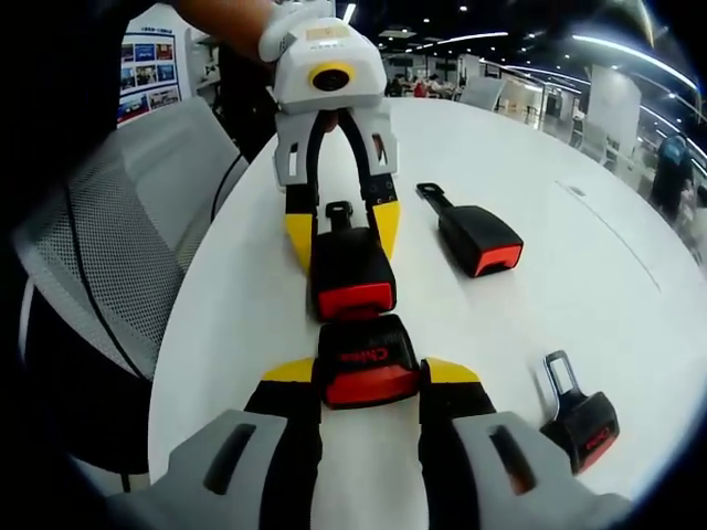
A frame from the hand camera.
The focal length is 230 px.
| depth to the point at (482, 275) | 6.9 inches |
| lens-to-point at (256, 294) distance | 7.2 inches |
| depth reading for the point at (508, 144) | 20.6 inches |
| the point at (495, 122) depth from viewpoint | 30.1 inches |
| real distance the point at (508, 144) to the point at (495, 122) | 15.4 inches |
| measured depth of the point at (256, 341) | 5.9 inches |
